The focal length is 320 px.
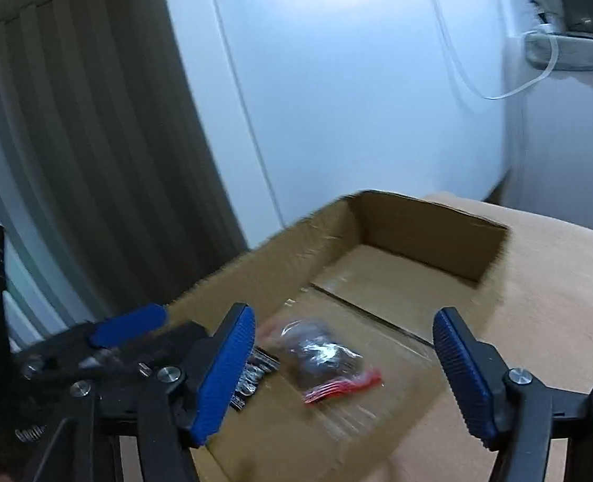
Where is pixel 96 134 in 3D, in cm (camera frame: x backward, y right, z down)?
(-27.0, -20.6, -10.2)

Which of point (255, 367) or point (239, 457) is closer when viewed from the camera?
point (239, 457)

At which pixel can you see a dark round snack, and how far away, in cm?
[326,359], 20.8 cm

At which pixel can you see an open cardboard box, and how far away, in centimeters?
(423,220), 25.6 centimeters

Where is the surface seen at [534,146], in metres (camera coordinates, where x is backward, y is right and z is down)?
(-0.554, 0.521, -0.210)

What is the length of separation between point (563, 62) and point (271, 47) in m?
0.600

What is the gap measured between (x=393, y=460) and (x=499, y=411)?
123 mm

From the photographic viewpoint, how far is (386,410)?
0.173 metres

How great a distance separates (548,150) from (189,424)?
0.774m

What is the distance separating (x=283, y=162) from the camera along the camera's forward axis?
0.267 m

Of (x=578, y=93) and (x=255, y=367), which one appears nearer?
(x=255, y=367)

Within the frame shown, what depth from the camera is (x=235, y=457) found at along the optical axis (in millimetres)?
169

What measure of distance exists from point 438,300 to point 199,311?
0.609ft

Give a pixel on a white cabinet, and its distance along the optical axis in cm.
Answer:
(340, 79), 27.9 cm

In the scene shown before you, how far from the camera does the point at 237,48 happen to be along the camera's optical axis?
209mm

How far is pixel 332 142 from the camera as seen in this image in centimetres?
29.6

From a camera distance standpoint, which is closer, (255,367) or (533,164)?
(255,367)

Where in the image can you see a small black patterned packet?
(250, 375)

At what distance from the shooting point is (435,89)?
0.375 meters

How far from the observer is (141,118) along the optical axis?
290 millimetres

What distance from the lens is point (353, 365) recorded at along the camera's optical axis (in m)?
0.206
